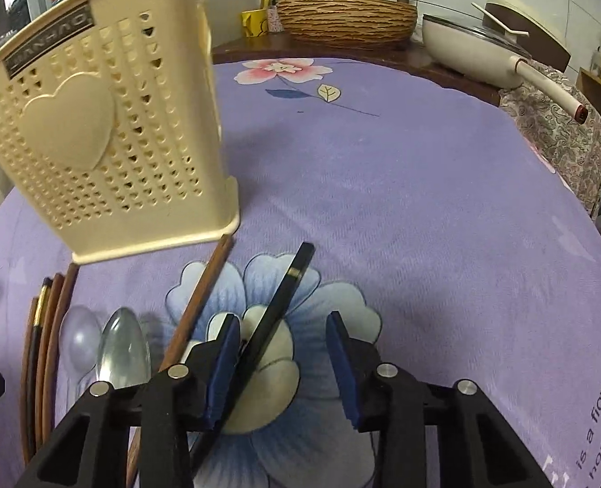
In this picture, how far from the camera is the spot at [427, 240]? Give it in cm. -> 15.6 cm.
Can you tell if the spot at [309, 175] is closer to the camera than the spot at [351, 299]? Reply YES or NO. -> NO
please estimate depth for the spot at [494, 226]
Give it in cm. -> About 15.8 cm.
Check whether the spot at [286, 318] lies at a greater depth than the spot at [155, 97]. Reply YES or NO. -> YES
What depth would a depth sensor at the camera report for the spot at [273, 395]? Give it in cm. -> Close to 10.8 cm.
Find the real distance, not the image one, between the spot at [351, 299] and the spot at [309, 175]. Give it in cm. -> About 10.3 cm.
